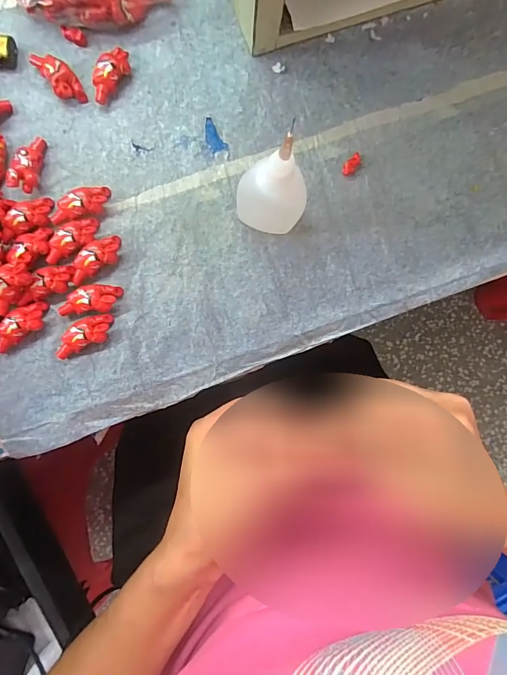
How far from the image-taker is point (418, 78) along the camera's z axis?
0.29 meters

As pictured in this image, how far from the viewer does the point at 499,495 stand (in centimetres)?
20.7

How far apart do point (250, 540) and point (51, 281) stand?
0.700 ft

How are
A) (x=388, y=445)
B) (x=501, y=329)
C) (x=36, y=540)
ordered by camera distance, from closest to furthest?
(x=388, y=445) → (x=36, y=540) → (x=501, y=329)

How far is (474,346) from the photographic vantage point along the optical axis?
1.03 m

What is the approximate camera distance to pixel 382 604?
0.23 m

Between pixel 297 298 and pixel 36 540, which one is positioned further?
pixel 36 540

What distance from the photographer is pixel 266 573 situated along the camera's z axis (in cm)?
25.0

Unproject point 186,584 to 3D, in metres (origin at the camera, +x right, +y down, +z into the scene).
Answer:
(-0.042, 0.156, 0.256)

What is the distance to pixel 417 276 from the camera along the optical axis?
29.4 centimetres

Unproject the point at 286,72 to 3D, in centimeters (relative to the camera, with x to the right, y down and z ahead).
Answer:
(2.5, -20.0, 28.9)

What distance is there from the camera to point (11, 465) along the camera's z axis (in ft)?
1.64

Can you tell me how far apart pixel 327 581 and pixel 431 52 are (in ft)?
1.26

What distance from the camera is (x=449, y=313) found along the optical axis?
1028 mm

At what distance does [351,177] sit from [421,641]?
11.65 inches

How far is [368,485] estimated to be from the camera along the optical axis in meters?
0.24

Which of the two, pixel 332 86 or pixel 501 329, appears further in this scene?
pixel 501 329

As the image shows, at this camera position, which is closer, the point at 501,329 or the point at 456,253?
the point at 456,253

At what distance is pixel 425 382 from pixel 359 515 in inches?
34.11

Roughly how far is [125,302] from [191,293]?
0.05 metres

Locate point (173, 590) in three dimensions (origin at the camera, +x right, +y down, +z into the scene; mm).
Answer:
(-50, 160, 256)

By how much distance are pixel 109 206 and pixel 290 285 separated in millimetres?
142

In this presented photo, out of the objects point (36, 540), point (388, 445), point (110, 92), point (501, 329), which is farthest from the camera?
point (501, 329)
